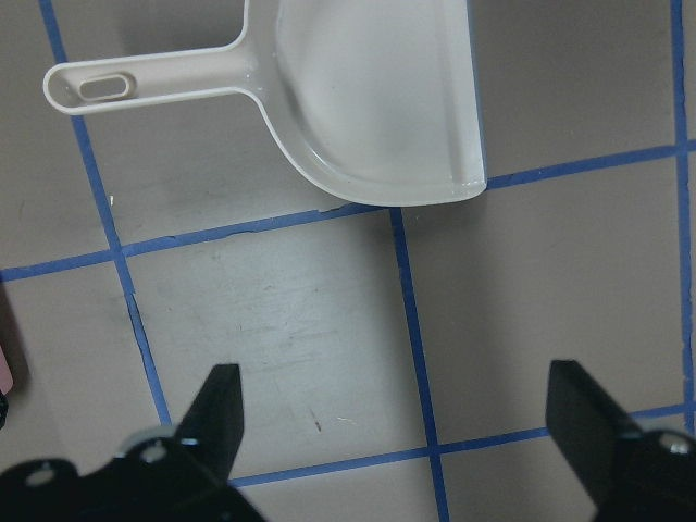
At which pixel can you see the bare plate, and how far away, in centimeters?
Bare plate not visible
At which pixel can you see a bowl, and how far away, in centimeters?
Not in frame
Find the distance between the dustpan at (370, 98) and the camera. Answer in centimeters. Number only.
40.0
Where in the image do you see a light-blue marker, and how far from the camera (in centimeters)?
Light-blue marker not visible
